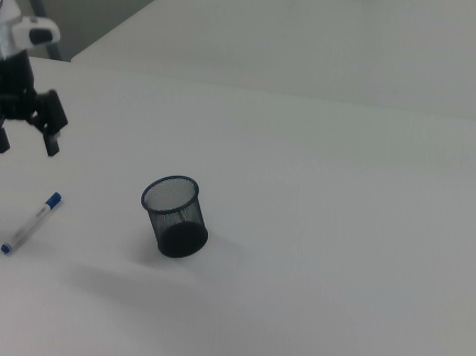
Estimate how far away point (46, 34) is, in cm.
97.1
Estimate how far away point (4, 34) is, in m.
0.93
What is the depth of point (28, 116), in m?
1.00
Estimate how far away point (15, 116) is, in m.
1.01
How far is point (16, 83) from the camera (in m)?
0.97
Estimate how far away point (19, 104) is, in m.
1.00
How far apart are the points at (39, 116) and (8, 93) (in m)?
0.06
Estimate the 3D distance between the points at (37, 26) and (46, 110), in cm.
12.4
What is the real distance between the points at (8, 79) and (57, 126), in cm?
9.8
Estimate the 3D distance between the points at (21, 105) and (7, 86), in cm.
4.3
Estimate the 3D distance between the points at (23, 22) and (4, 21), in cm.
3.6
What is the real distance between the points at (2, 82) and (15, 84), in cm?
1.8
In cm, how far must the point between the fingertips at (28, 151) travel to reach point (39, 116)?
7.5
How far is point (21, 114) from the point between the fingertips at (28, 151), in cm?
8.0
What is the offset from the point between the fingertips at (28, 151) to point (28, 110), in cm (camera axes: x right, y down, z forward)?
1.9, -6.3, -5.2
